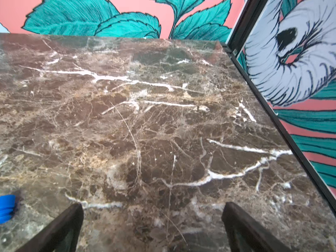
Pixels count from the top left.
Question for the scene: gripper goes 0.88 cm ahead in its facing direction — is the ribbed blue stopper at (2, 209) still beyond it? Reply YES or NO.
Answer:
YES
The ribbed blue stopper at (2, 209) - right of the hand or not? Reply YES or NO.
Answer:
NO
